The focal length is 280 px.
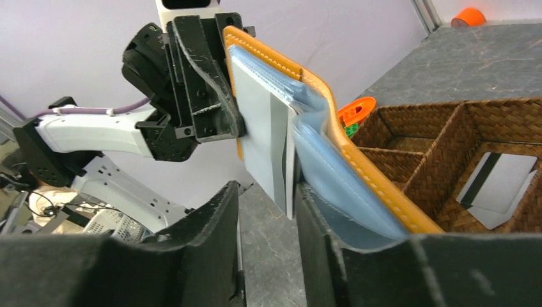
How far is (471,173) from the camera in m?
0.366

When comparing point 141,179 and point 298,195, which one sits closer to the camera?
point 298,195

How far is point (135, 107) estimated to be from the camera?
1.256 ft

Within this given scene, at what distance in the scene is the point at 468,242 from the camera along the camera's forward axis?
0.033m

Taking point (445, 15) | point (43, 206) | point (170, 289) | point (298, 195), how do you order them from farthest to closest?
1. point (43, 206)
2. point (445, 15)
3. point (298, 195)
4. point (170, 289)

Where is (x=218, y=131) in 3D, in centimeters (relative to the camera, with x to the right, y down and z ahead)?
(-4.1, -1.8, 21.9)

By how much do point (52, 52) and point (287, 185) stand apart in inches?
31.44

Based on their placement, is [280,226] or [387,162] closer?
[387,162]

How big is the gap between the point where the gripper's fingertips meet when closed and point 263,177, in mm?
10

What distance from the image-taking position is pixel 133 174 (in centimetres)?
82.1

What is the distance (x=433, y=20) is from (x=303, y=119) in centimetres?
83.2

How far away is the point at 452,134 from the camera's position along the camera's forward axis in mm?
356

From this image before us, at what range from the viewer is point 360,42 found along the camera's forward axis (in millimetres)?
759

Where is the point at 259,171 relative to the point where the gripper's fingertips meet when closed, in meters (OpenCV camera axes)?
(-0.004, -0.007, 0.011)

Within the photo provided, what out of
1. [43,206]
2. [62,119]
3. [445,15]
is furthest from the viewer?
[43,206]

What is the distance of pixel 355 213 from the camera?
10.8cm

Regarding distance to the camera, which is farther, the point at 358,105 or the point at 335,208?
the point at 358,105

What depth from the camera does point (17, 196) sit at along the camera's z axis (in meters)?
0.682

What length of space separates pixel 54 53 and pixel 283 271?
0.731 metres

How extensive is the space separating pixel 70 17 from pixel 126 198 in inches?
18.81

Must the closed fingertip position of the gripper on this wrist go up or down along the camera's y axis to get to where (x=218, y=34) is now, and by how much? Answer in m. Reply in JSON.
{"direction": "up", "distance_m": 0.113}

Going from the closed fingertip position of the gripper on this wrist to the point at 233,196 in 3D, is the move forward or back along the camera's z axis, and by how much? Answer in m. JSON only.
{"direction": "back", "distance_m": 0.028}

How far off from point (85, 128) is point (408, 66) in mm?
682

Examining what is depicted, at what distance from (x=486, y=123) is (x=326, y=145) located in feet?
1.215

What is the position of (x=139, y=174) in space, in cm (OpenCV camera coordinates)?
(-39.1, 6.1, 82.4)

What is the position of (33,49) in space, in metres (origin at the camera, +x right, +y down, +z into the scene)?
(-0.565, -0.251, 0.655)

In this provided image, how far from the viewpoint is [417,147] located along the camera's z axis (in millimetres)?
464
